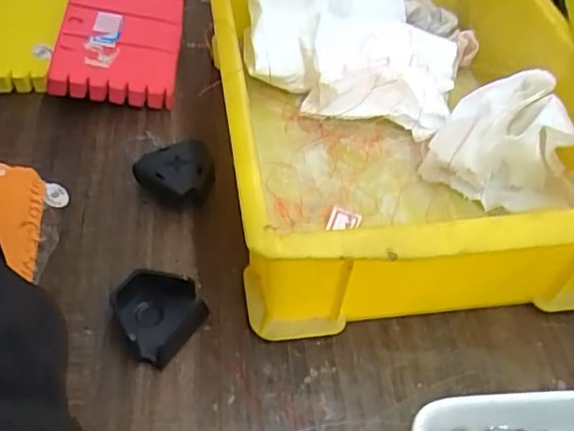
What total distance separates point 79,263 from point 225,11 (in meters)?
0.141

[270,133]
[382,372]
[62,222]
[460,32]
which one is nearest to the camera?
[382,372]

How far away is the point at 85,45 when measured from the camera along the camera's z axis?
381 mm

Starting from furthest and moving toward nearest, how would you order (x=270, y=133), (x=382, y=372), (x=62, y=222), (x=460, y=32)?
(x=460, y=32) > (x=270, y=133) > (x=62, y=222) > (x=382, y=372)

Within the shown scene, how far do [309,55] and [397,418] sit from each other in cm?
20.6

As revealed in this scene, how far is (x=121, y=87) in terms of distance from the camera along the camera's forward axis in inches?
14.44

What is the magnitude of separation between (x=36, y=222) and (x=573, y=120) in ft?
0.863

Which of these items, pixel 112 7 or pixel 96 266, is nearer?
pixel 96 266

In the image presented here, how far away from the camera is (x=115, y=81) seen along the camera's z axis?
36.6 centimetres

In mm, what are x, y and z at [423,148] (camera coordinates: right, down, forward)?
(73, -36, 338)

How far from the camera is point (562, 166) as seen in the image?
30.0 cm

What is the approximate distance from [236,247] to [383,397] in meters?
0.098

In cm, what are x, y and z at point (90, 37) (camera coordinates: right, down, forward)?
(-12.4, -11.2, 38.7)

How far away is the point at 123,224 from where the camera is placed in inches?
12.49

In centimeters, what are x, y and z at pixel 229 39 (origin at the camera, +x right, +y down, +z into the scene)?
(-2.8, -8.3, 29.6)

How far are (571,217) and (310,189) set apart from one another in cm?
14.1

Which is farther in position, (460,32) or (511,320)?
(460,32)

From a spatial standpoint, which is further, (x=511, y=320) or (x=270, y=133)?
(x=270, y=133)

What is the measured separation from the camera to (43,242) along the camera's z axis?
306 millimetres

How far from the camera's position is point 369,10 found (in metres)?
0.385

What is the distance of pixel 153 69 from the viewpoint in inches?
14.89

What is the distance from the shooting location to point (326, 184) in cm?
34.2
